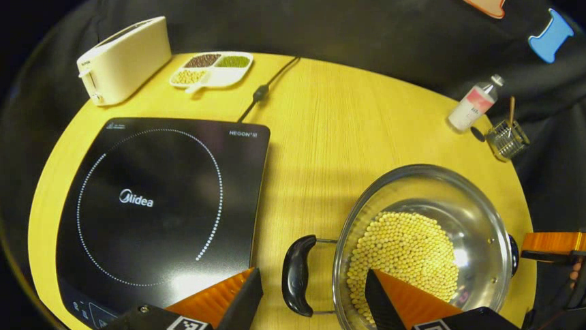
<question>Nearer to camera: the black induction cooktop at (x=159, y=200), or the bottle at (x=473, y=103)?</question>
<answer>The black induction cooktop.</answer>
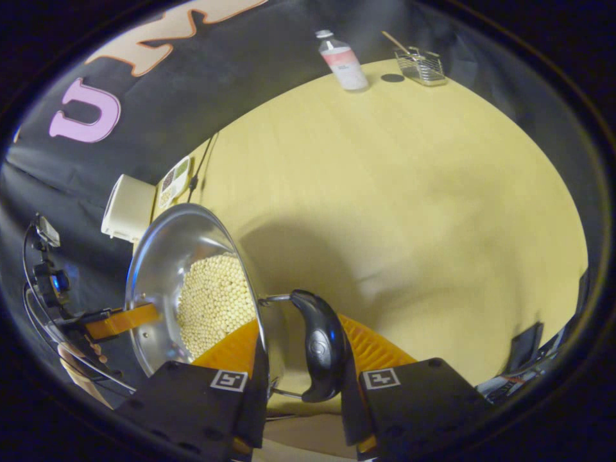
<question>Nearer to camera: the point at (x=348, y=170), or the point at (x=200, y=256)?</question>
<answer>The point at (x=200, y=256).</answer>
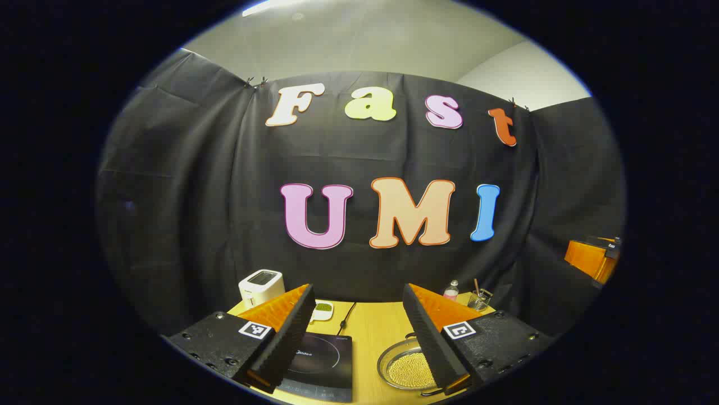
<question>Nearer to camera: the white toaster at (x=258, y=285), or the point at (x=422, y=210)?</question>
<answer>The white toaster at (x=258, y=285).</answer>
